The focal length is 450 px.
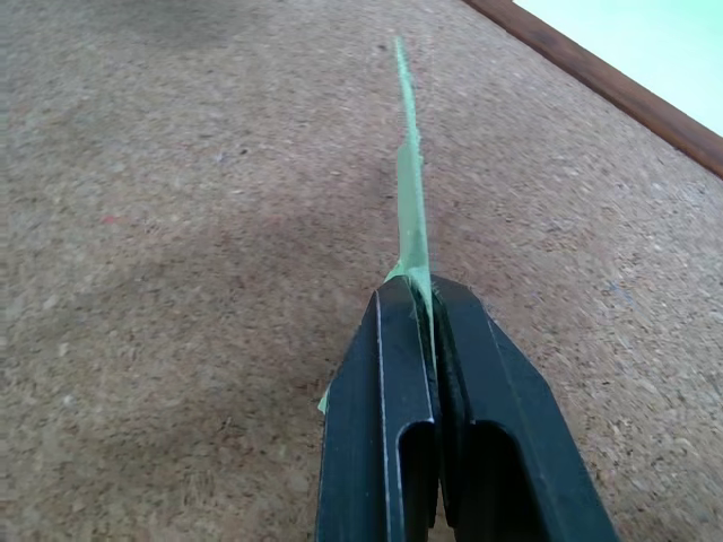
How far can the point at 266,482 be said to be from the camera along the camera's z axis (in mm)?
90

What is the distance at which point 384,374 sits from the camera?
6.5cm

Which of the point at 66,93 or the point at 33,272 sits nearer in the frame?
the point at 33,272

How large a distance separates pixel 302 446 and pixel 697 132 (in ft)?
0.59

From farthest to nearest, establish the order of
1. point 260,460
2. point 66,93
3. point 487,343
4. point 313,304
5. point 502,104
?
point 502,104
point 66,93
point 313,304
point 260,460
point 487,343

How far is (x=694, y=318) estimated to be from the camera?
0.401 ft

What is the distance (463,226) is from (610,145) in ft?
0.24

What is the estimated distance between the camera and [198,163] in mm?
134

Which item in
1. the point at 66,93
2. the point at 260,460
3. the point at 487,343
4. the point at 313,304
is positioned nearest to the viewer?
the point at 487,343

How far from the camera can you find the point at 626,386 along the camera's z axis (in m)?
0.11

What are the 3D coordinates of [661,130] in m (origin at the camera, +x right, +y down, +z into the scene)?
(0.113, -0.052, 0.164)

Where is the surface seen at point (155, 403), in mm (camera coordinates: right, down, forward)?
(-44, 29, 96)

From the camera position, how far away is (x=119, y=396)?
0.10 meters

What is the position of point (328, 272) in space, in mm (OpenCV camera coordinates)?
(-8, 1, 118)

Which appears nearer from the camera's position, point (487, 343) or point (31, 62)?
point (487, 343)

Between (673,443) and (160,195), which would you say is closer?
(673,443)

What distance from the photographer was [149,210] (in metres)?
0.12

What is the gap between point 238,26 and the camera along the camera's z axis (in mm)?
173

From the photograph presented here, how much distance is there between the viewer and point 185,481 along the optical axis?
8.9cm

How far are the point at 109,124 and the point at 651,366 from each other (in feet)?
0.56

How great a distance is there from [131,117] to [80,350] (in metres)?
0.08

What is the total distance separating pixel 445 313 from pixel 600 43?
0.19 meters

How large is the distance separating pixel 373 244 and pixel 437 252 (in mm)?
18
